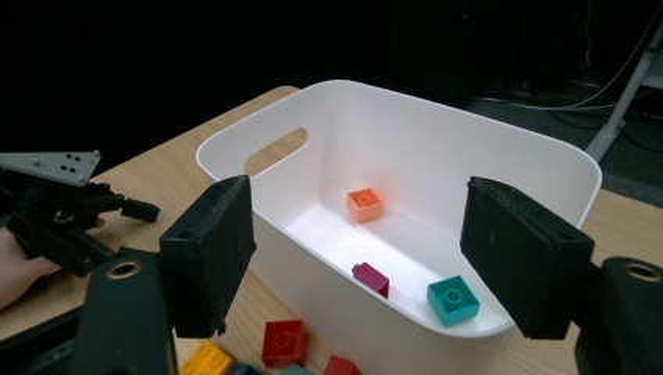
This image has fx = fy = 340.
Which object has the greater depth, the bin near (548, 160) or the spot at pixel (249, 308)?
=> spot at pixel (249, 308)
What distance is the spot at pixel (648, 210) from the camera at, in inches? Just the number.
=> 14.6
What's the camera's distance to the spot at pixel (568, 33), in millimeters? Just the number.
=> 1667
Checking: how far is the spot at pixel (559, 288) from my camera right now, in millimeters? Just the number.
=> 68
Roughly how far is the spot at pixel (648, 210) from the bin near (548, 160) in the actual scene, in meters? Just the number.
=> 0.232
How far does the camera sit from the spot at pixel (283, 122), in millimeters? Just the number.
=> 341
